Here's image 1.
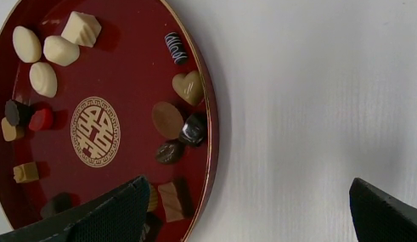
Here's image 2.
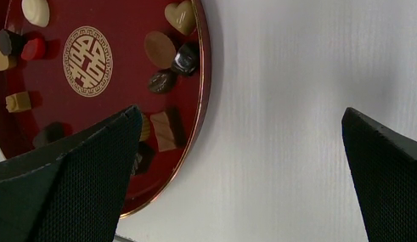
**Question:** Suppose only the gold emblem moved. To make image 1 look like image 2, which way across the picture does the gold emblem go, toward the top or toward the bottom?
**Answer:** toward the top

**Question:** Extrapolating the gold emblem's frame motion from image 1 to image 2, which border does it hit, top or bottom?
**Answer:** top

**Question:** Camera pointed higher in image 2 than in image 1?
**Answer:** no

